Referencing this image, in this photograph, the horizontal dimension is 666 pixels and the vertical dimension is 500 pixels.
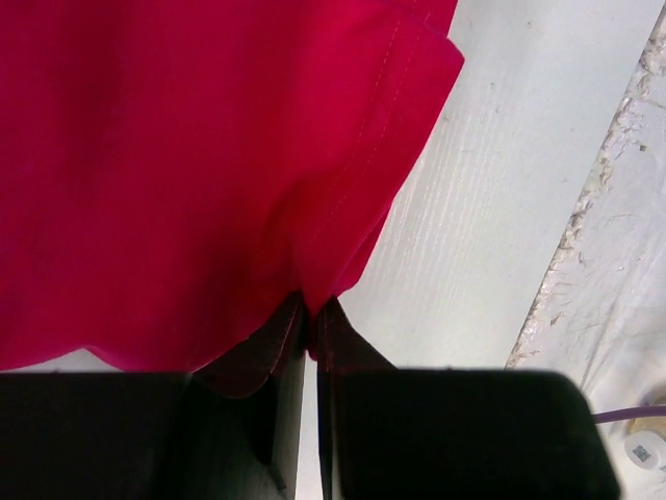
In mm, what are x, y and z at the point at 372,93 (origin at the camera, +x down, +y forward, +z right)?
(-55, 136, 15)

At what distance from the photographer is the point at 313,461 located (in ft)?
0.665

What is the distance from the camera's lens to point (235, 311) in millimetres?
149

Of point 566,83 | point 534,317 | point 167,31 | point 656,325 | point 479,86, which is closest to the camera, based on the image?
point 167,31

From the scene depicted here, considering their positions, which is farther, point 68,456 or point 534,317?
point 534,317

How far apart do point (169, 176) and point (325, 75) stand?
2.29 inches

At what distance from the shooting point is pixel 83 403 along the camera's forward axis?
0.033 meters

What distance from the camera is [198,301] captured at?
14.3cm

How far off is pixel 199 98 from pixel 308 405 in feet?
0.430

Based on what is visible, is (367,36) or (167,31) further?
(367,36)

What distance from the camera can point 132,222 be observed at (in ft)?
0.404

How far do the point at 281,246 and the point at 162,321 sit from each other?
4.8 centimetres

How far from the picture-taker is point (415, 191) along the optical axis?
16.4cm

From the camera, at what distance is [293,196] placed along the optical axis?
0.140 meters

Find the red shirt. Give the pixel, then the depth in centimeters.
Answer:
(187,177), 12.5 centimeters

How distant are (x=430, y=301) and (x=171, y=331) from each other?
4.60 inches

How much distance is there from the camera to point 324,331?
0.110 meters

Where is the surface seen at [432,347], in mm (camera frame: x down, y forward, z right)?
(47, 211, 54)
